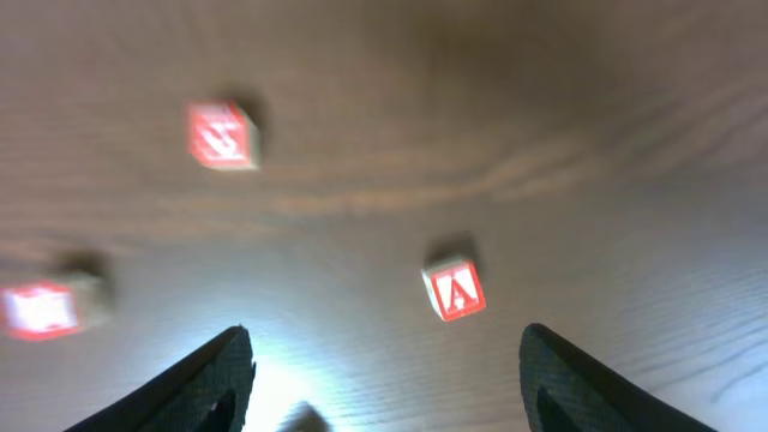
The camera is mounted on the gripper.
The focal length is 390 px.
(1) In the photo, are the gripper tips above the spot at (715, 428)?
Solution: yes
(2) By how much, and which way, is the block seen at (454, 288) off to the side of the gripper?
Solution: right 4.6 cm
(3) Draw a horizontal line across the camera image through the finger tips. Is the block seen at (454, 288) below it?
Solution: no
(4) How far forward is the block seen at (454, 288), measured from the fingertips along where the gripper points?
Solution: approx. 13.4 cm
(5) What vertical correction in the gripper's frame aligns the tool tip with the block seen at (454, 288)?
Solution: down 7.4 cm
